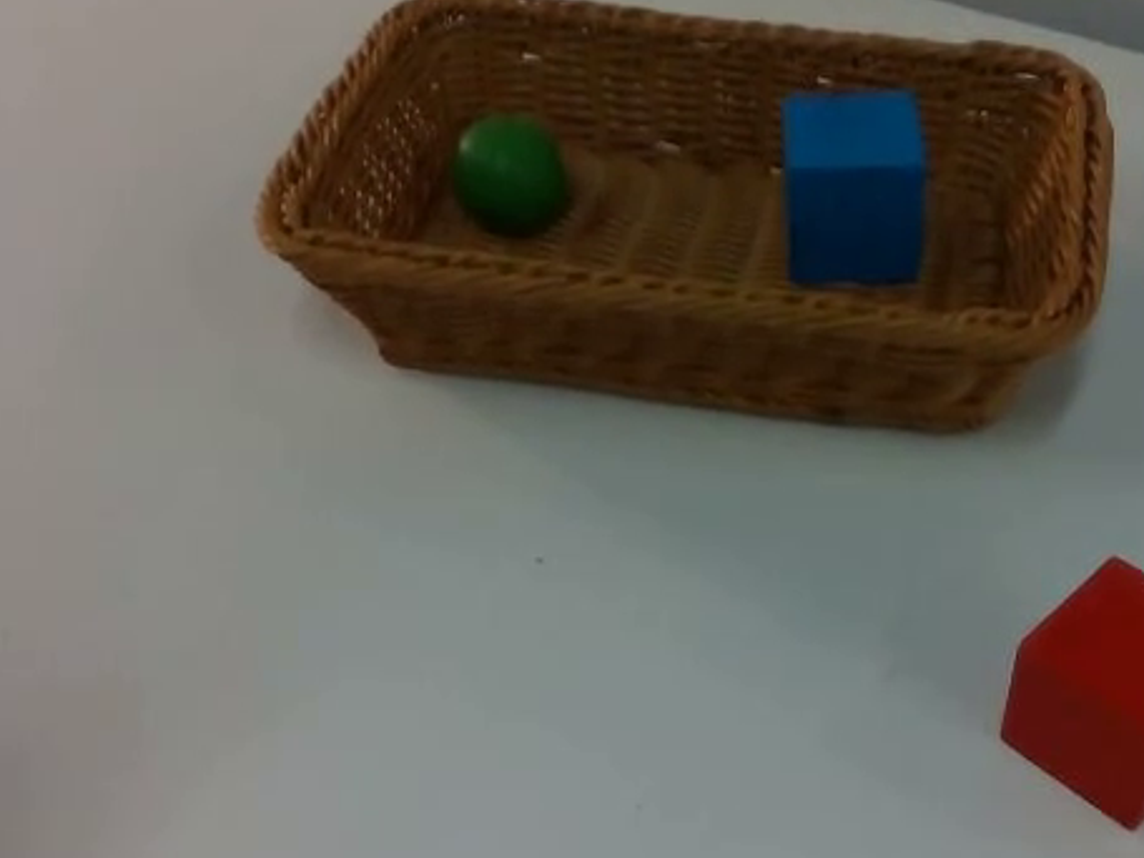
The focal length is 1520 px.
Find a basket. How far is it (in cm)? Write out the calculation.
Pixel: (691, 354)
Endpoints: (276, 165), (1104, 252)
Span in pixels = √((1104 − 276)² + (252 − 165)²) = 833 px
Physical span ≈ 29.5 cm
Distance from the camera = focal length × physical span / span in pixels = 1520 × 29.5 / 833 = 53.8 cm
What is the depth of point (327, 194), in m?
0.561
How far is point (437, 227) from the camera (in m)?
0.621
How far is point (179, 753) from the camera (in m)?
0.469
